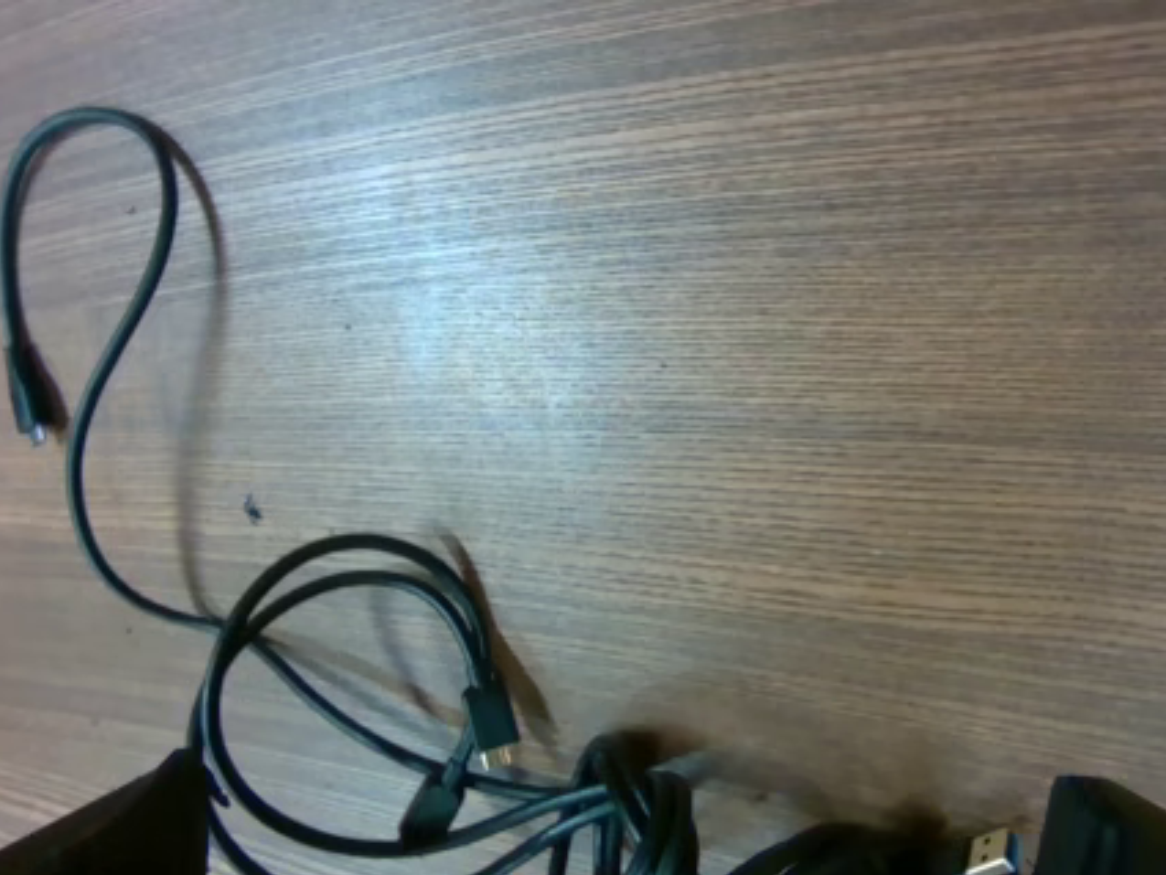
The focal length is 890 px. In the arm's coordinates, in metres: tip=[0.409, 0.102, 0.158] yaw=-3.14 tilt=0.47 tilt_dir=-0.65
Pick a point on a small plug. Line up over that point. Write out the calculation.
Small plug: at (31, 396)
Where the gripper would land: (866, 535)
Offset right in the picture ~ -0.355 m
Offset up in the picture ~ 0.032 m
Picture right, in the arm's axes = (cos(yaw), sin(yaw)) = (cos(-3.14), sin(-3.14)) = (-1.000, -0.002)
Picture up, in the arm's axes = (-sin(yaw), cos(yaw)) = (0.002, -1.000)
Move = offset right * picture right + offset up * picture up = -0.355 * (-1.000, -0.002) + 0.032 * (0.002, -1.000) = (0.355, -0.031) m
Target = tip + move = (0.409, 0.102) + (0.355, -0.031) = (0.764, 0.071) m
Distance to move = sqrt(0.355**2 + (-0.031)**2) = 0.356 m
Lined up already (within 0.02 m)? 0.356 >= 0.02, so no
